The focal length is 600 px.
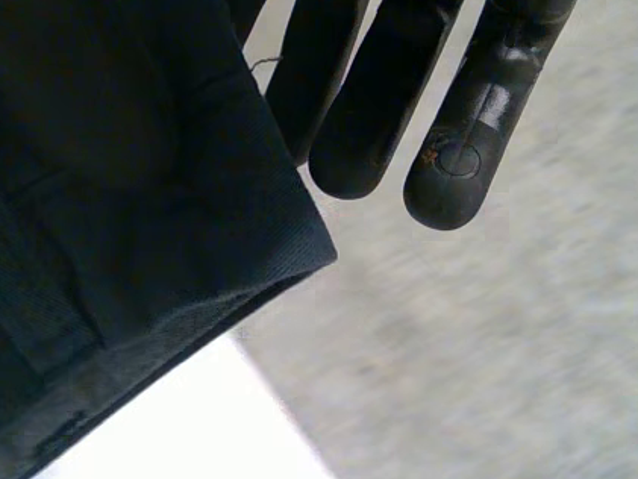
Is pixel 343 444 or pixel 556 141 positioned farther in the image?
pixel 343 444

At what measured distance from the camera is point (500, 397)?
2.007 ft

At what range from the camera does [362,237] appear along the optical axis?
61.5 cm

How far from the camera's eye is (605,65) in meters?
0.54

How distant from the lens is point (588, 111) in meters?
0.55

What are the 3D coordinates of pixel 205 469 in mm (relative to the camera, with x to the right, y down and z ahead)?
(-93, 187, 489)

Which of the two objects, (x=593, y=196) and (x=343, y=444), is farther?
(x=343, y=444)

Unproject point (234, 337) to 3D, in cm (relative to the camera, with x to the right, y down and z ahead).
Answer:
(-9.5, 10.8, 66.2)

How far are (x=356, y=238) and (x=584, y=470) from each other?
30.9 cm

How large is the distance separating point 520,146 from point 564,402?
24.8cm

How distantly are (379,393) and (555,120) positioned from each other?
0.32m

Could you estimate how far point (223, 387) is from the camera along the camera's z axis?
1.919 ft

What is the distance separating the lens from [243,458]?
21.42 inches

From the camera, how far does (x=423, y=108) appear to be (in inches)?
22.92

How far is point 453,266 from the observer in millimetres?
600

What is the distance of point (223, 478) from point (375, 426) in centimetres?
19.9

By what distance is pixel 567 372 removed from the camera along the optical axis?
594 millimetres

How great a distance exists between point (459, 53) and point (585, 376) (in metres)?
0.33

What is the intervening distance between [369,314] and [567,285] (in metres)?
0.19

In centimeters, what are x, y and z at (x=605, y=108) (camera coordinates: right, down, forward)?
(25.3, -11.7, 54.9)

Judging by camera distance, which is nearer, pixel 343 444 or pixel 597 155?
pixel 597 155
